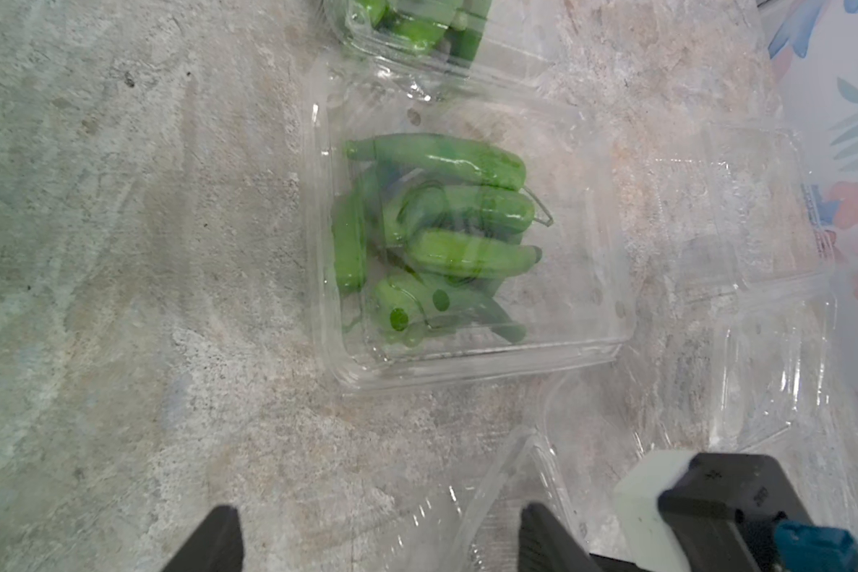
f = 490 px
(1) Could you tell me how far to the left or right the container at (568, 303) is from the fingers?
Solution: 0.125m right
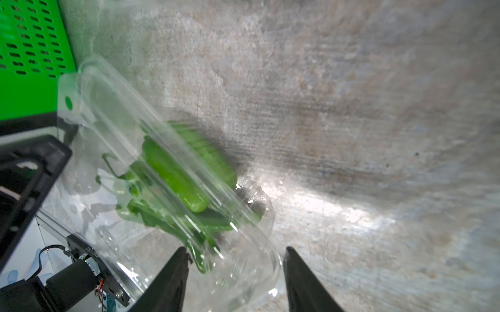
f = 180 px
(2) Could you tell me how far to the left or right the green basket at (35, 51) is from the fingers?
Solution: 0.211m left
